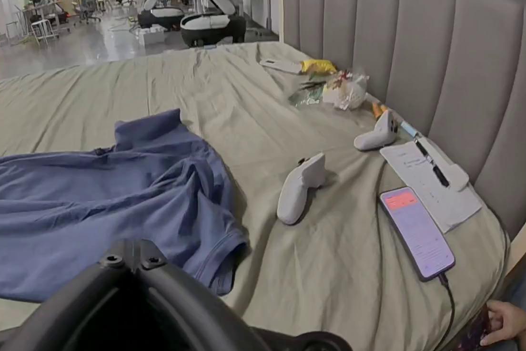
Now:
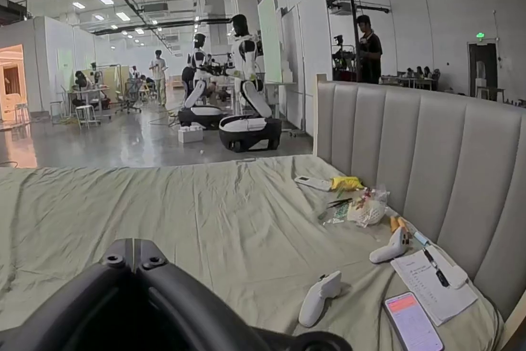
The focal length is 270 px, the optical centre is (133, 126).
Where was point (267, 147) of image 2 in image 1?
[231, 42]
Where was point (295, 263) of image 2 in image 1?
[266, 147]
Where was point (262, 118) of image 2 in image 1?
[225, 15]
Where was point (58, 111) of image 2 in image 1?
[15, 32]
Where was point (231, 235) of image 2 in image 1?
[189, 119]
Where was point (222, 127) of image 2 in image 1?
[184, 25]
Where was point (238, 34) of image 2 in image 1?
out of view
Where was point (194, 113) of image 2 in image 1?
[154, 15]
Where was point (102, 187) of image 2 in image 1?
[48, 87]
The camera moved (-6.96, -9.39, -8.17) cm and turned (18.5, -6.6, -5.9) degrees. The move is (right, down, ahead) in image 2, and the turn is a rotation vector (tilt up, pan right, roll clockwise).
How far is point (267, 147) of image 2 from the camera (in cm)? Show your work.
Match in image 1: (231, 42)
Lens distortion: too large to triangulate
Depth ≈ 293.3 cm
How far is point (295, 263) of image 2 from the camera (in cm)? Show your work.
Match in image 1: (266, 147)
Lens distortion: too large to triangulate
Depth ≈ 47.2 cm
